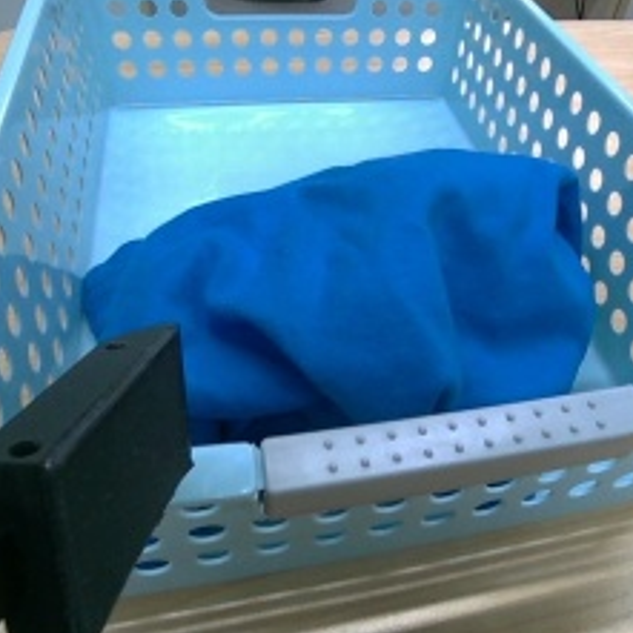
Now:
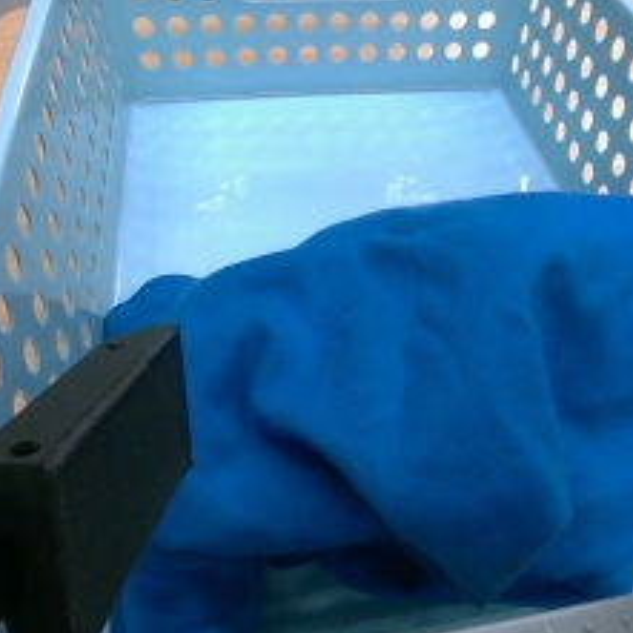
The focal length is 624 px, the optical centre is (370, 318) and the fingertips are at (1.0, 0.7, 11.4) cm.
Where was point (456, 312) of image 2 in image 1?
[369, 227]
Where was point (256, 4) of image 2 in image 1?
[222, 21]
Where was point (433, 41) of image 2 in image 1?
[382, 55]
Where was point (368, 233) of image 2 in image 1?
[305, 181]
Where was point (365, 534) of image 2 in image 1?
[297, 399]
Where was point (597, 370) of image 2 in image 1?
[493, 289]
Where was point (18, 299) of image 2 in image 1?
[3, 267]
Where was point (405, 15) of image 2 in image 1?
[355, 32]
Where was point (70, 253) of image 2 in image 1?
[49, 241]
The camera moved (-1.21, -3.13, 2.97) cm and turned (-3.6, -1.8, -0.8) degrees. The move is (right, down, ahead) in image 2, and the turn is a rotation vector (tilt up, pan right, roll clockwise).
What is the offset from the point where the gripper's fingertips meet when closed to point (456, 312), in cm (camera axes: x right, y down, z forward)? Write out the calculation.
Same point in image 1: (369, 227)
Lens distortion: small
Without the rotation = (369, 227) rotated by (3.6, 1.8, 0.8) degrees = (390, 187)
Disparity in y = 187 - 312 = -125 px
Pixels from centre = 187 - 318 = -131 px
Depth = (focal length * move down - pixels from centre * move ahead) / disparity = (624 * (-3.13) - (-131) * 2.97) / (-125) = (-1953.12 - (-389.07)) / (-125) = -1564.05 / (-125) = 12.5 cm
Right of the camera = (x - centre x) * depth / focal length = (456 - 370) * 12.5 / 624 = 1.7 cm
Down from the camera = (y - centre y) * depth / focal length = (312 - 318) * 12.5 / 624 = -0.1 cm
From the fingertips = (right, down, depth) - fingertips = (1.7, -0.1, 12.5) - (1.0, 0.7, 11.4) = (0.7, -0.8, 1.1) cm
If I closed now, would that point be between the fingertips? maybe
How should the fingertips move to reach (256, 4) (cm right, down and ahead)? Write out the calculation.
Same point in image 1: (222, 21)
Lens distortion: small
Without the rotation = (222, 21) rotated by (3.6, 1.8, 0.8) degrees = (243, -28)
Disparity in y = -28 - 4 = -32 px
Pixels from centre = -28 - 318 = -346 px
Depth = (focal length * move down - pixels from centre * move ahead) / disparity = (624 * (-3.13) - (-346) * 2.97) / (-32) = (-1953.12 - (-1027.62)) / (-32) = -925.5 / (-32) = 28.9 cm
Right of the camera = (x - centre x) * depth / focal length = (256 - 370) * 28.9 / 624 = -5.3 cm
Down from the camera = (y - centre y) * depth / focal length = (4 - 318) * 28.9 / 624 = -14.5 cm
From the fingertips = (right, down, depth) - fingertips = (-5.3, -14.5, 28.9) - (1.0, 0.7, 11.4) = (-6.3, -15.2, 17.5) cm
If I closed now, would that point be between the fingertips? no
